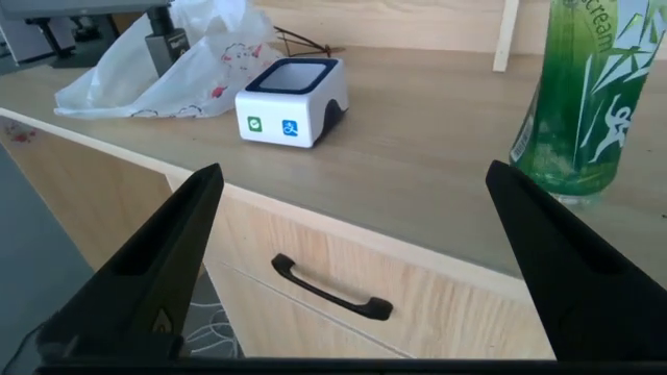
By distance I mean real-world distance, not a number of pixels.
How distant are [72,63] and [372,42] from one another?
0.782 metres

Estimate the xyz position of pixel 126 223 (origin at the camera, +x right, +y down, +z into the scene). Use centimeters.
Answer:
(-69.3, 11.7, 115.9)

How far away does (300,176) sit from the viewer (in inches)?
13.11

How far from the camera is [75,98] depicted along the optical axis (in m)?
0.491

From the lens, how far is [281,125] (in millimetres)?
358

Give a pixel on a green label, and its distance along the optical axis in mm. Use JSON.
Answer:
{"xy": [589, 94], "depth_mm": 195}

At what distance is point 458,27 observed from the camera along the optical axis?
0.589 metres

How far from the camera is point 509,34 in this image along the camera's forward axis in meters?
0.476

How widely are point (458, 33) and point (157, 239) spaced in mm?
644

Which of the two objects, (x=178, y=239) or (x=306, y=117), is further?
(x=306, y=117)

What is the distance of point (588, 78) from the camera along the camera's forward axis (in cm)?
19.2

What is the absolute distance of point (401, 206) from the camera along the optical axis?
0.279 meters

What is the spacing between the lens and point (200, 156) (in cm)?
39.2

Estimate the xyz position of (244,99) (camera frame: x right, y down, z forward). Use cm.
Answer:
(-9.2, -9.6, 36.5)

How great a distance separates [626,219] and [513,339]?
117 mm

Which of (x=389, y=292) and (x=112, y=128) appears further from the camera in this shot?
(x=112, y=128)

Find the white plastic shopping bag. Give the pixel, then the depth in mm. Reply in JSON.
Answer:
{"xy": [204, 78], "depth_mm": 459}

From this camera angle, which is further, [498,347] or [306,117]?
[306,117]

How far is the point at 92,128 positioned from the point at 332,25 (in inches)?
19.37
